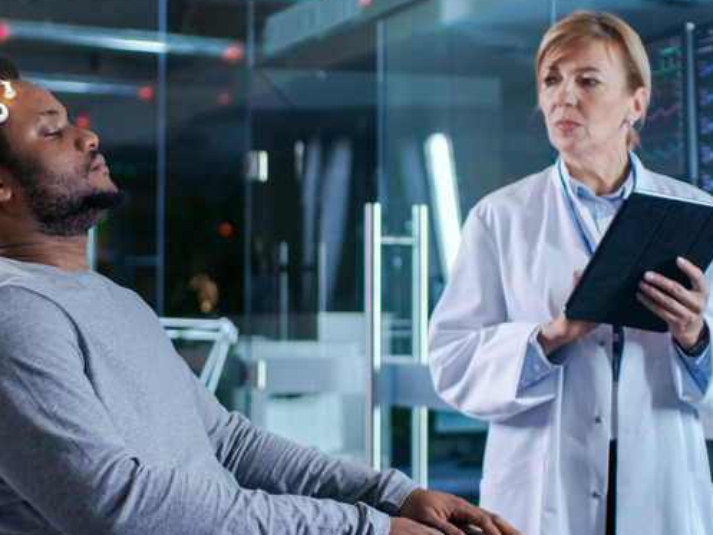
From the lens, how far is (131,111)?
4617mm

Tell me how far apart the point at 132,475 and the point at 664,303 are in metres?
0.95

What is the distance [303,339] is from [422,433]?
86 centimetres

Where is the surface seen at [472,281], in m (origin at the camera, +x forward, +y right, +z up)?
(2.00, 0.24, -0.03)

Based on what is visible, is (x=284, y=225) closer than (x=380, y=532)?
No

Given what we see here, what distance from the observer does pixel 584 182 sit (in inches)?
78.5

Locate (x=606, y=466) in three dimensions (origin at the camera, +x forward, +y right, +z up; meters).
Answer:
(1.84, 0.46, -0.37)

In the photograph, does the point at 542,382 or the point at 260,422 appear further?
the point at 260,422

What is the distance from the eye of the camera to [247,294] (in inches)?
171

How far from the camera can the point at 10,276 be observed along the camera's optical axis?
1317mm

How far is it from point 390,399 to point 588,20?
5.73ft

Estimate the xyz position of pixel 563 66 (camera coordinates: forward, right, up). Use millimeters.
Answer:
(2063, 433, 421)

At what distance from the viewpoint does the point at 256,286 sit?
14.1 feet

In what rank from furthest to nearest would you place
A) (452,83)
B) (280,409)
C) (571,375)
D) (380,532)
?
(280,409), (452,83), (571,375), (380,532)

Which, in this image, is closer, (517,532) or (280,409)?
(517,532)

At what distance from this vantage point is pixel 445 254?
126 inches

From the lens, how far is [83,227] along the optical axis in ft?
4.95

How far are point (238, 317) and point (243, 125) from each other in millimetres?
877

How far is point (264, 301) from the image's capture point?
4.25 meters

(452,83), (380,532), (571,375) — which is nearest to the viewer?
(380,532)

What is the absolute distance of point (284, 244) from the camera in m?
4.15

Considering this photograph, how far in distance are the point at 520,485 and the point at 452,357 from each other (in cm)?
29

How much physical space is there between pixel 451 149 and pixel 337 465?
185 cm
